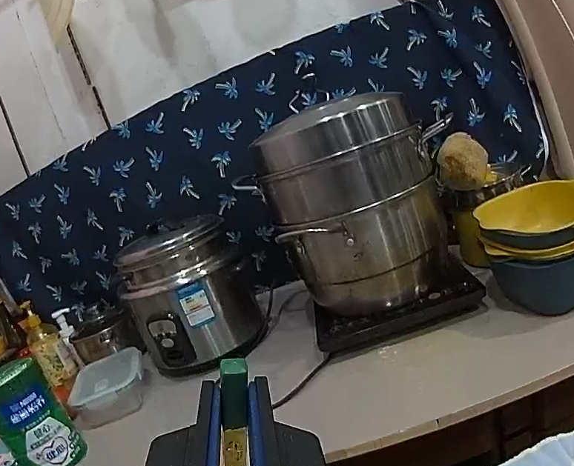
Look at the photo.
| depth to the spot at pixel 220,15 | 107.0 cm |
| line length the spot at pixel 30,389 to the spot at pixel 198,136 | 65.0 cm |
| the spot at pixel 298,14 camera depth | 106.9 cm |
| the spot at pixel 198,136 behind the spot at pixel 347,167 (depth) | 36.8 cm |
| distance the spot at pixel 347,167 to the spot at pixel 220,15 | 67.1 cm |
